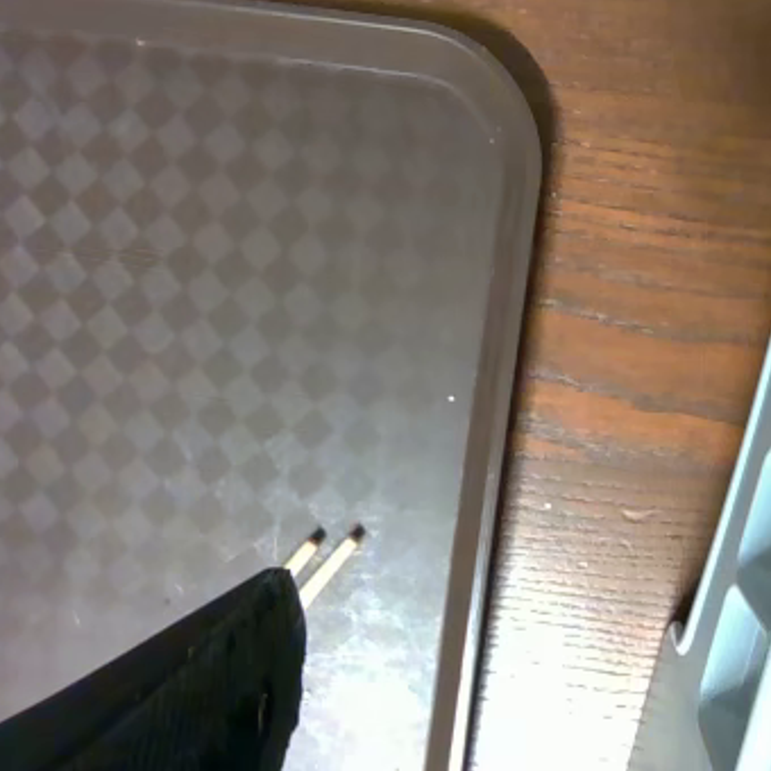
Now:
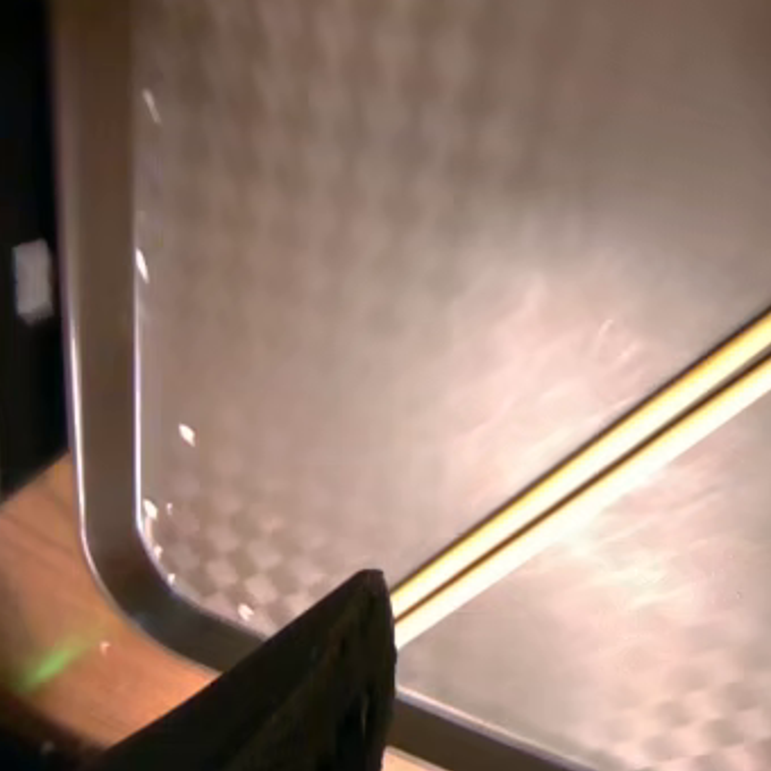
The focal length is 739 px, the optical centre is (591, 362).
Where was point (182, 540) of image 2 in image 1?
out of view
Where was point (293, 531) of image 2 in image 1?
out of view
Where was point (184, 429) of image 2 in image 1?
out of view
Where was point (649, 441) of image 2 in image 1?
hidden
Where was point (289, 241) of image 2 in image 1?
out of view
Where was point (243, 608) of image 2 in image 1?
out of view
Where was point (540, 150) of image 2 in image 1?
[69, 517]
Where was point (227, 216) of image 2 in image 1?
out of view
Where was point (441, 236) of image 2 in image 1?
out of view
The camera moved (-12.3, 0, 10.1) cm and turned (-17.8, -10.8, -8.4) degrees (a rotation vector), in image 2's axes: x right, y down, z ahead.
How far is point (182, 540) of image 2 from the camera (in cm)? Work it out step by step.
Match in image 1: out of view, so can't triangulate
Depth ~ 27.7 cm
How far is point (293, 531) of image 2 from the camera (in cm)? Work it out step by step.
Match in image 1: out of view, so can't triangulate
Depth ~ 26.2 cm
